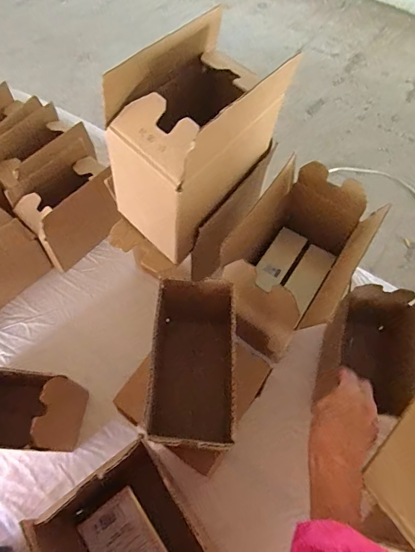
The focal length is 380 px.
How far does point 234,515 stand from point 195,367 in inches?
10.27

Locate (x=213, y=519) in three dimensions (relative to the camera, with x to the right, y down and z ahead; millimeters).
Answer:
(9, 379, 591)

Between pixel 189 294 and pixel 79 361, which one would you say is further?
pixel 79 361

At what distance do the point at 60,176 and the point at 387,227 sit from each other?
1.441 m

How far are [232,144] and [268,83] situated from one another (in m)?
0.080

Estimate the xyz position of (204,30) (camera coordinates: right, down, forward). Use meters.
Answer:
(-0.005, -0.326, 0.504)

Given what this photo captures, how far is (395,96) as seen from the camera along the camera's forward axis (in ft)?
7.338

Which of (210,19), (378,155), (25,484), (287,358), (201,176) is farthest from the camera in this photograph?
(378,155)

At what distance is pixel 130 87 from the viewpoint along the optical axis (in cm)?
45.2

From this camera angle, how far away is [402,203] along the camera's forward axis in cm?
176.8

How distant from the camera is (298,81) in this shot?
2.210 meters

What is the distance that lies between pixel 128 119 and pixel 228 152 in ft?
0.416

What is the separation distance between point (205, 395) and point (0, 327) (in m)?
0.413

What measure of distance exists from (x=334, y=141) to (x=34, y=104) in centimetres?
162.3

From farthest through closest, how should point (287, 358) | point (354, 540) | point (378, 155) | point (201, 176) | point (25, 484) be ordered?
point (378, 155), point (287, 358), point (25, 484), point (201, 176), point (354, 540)

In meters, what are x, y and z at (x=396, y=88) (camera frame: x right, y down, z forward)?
(1.144, -1.137, 2.294)

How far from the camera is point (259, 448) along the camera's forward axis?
64.4 cm

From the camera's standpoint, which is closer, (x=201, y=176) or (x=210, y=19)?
(x=201, y=176)

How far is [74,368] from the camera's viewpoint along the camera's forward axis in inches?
25.32

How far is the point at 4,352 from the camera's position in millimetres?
675

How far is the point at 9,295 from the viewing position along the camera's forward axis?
700 millimetres

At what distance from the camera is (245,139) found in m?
0.507

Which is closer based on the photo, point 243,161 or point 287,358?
point 243,161
